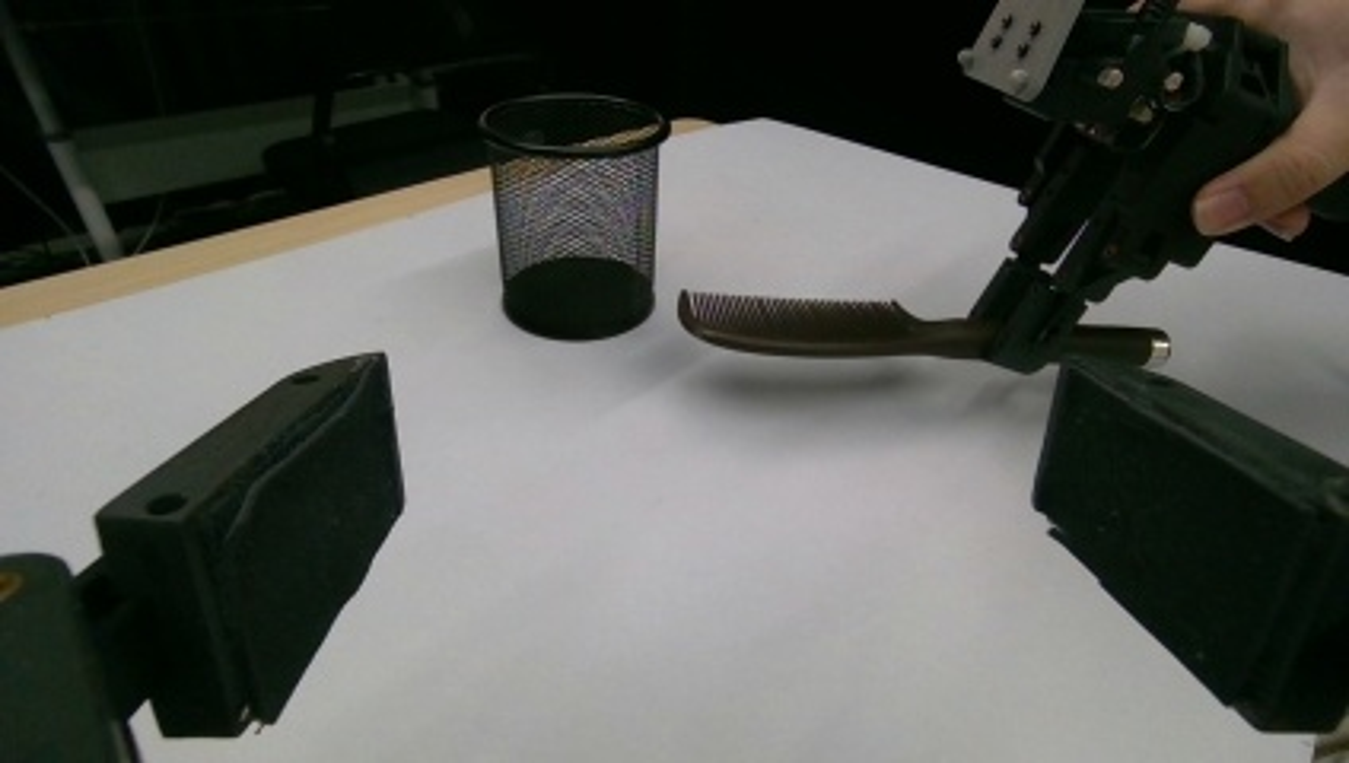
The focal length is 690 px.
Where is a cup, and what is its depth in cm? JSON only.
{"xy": [574, 227], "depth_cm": 31.5}
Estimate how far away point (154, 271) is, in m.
0.42
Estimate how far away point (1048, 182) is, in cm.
29.8
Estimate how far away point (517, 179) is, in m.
0.31
